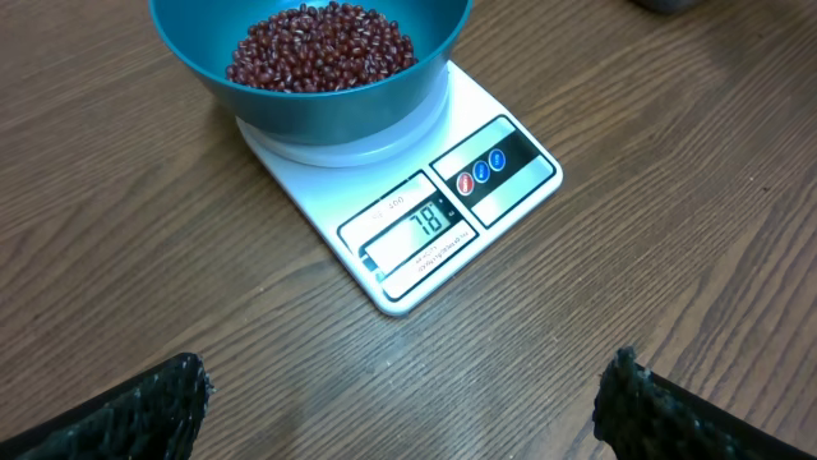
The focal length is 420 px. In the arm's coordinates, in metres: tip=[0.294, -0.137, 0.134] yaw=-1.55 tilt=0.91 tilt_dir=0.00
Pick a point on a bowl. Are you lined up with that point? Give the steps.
Bowl: at (319, 119)
Where the gripper would land if lowered straight down: (401, 410)
Error right in the image ≈ -0.042 m
Error up in the image ≈ 0.125 m
Image right, in the arm's axes = (cos(yaw), sin(yaw)) = (cos(-1.55), sin(-1.55)) = (0.021, -1.000)
Image up, in the arm's axes = (-sin(yaw), cos(yaw)) = (1.000, 0.021)
Move = error right × image right + error up × image up = -0.042 × (0.021, -1.000) + 0.125 × (1.000, 0.021) = (0.124, 0.045) m
Target = tip + move = (0.294, -0.137) + (0.124, 0.045) = (0.418, -0.092) m
Length of the move = √(0.124² + 0.045²) = 0.132 m
Lined up (within 0.02 m)? 0.132 ≥ 0.02, so no
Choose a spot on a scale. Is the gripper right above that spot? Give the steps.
Scale: at (410, 196)
Where the gripper would land if lowered straight down: (401, 410)
Error right in the image ≈ 0.002 m
Error up in the image ≈ 0.120 m
Image right, in the arm's axes = (cos(yaw), sin(yaw)) = (cos(-1.55), sin(-1.55)) = (0.021, -1.000)
Image up, in the arm's axes = (-sin(yaw), cos(yaw)) = (1.000, 0.021)
Move = error right × image right + error up × image up = 0.002 × (0.021, -1.000) + 0.120 × (1.000, 0.021) = (0.120, 0.001) m
Target = tip + move = (0.294, -0.137) + (0.120, 0.001) = (0.414, -0.136) m
Length of the move = √(0.120² + 0.001²) = 0.120 m
Lined up (within 0.02 m)? 0.120 ≥ 0.02, so no
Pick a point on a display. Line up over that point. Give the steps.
Display: at (424, 222)
Where the gripper would land if lowered straight down: (401, 410)
Error right in the image ≈ 0.011 m
Error up in the image ≈ 0.104 m
Image right, in the arm's axes = (cos(yaw), sin(yaw)) = (cos(-1.55), sin(-1.55)) = (0.021, -1.000)
Image up, in the arm's axes = (-sin(yaw), cos(yaw)) = (1.000, 0.021)
Move = error right × image right + error up × image up = 0.011 × (0.021, -1.000) + 0.104 × (1.000, 0.021) = (0.104, -0.009) m
Target = tip + move = (0.294, -0.137) + (0.104, -0.009) = (0.398, -0.146) m
Length of the move = √(0.104² + (-0.009)²) = 0.104 m
Lined up before the move (within 0.02 m)? 0.104 ≥ 0.02, so no
